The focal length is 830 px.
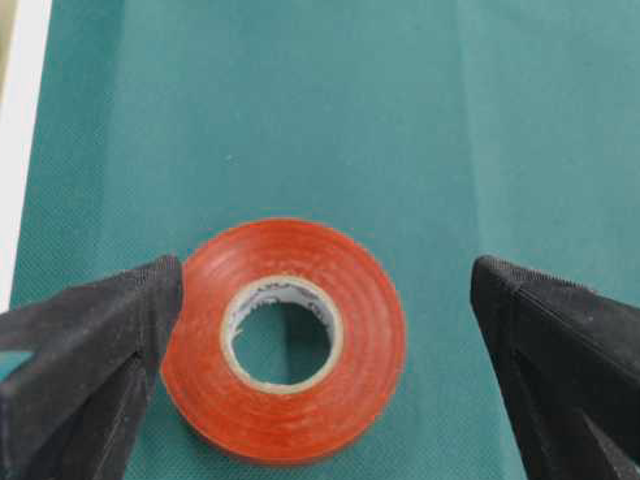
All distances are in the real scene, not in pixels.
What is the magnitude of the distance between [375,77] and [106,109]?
97 mm

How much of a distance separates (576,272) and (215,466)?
0.132m

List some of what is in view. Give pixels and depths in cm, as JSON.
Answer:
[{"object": "red roll", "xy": [282, 338], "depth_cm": 25.9}]

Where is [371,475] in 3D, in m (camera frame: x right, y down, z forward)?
(0.015, 0.070, 0.245)

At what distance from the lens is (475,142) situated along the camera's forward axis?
292mm

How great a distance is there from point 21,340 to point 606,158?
23.5 centimetres

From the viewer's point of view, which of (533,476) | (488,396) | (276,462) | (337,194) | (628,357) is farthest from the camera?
(337,194)

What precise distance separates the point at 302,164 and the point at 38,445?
0.191 meters

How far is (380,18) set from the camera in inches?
12.23

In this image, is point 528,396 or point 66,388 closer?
point 66,388

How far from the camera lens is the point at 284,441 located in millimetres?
227

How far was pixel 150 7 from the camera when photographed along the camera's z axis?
0.307 metres

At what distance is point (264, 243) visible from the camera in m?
0.249

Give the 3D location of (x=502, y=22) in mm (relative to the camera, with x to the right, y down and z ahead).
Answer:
(69, -82, 313)

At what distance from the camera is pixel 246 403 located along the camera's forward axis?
0.757 feet

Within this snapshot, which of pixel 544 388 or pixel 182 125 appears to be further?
pixel 182 125

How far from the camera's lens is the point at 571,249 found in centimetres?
27.8

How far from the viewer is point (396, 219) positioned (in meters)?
0.279
